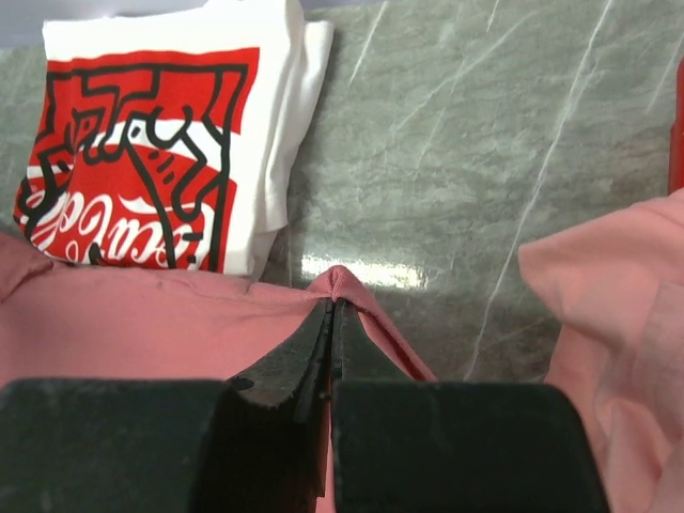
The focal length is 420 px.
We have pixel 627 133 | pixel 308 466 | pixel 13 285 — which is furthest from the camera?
pixel 13 285

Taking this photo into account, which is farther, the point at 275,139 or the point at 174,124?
the point at 174,124

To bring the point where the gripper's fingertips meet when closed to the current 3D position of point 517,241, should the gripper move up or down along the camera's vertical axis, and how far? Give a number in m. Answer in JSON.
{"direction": "up", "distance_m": 0.027}

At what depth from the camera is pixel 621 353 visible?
0.565 ft

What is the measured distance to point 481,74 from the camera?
278 millimetres

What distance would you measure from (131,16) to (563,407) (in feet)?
1.490

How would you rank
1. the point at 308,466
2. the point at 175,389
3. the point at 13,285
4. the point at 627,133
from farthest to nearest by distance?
the point at 13,285, the point at 627,133, the point at 308,466, the point at 175,389

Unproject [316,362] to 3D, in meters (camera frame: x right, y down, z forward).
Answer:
(-0.007, 0.023, 0.087)

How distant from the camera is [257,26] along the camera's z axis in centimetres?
30.4

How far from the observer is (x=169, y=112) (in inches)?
12.65

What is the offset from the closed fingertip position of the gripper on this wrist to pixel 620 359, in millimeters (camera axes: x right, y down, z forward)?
(118, 26, 25)

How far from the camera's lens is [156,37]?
13.35 inches

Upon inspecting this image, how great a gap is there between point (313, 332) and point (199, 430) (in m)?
0.074

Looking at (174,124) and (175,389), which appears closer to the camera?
(175,389)

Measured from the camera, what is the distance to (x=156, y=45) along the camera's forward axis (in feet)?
1.106

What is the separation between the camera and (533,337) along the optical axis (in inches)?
10.02

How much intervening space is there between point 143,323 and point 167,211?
3.61 inches

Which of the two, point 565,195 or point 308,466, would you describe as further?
point 565,195

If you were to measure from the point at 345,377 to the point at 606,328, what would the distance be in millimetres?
151

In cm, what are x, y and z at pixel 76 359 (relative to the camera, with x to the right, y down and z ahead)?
(-22.8, 8.8, 34.6)

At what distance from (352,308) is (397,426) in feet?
0.322

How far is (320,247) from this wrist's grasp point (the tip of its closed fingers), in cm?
16.2

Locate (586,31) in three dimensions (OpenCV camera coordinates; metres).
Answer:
(0.146, -0.138, 0.257)

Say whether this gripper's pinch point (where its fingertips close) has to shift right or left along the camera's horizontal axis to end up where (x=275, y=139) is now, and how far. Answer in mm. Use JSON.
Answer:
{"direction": "left", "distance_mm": 47}

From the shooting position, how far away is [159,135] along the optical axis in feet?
1.051

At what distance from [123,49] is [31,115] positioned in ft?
0.554

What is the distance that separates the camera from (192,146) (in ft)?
1.011
